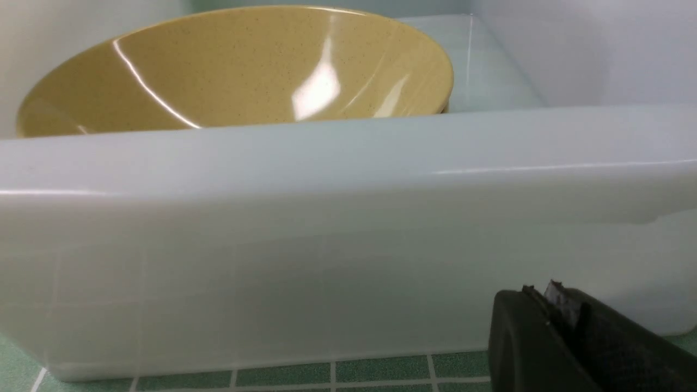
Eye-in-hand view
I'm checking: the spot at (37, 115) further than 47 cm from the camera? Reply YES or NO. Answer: NO
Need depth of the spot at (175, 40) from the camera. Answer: Roughly 33.6 cm from the viewpoint.
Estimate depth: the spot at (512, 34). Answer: Looks like 48.4 cm.
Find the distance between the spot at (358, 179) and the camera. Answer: 13.4 cm, roughly.
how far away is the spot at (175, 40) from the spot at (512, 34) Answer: I'd say 32.0 cm.
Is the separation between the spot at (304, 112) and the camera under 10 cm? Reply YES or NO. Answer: NO
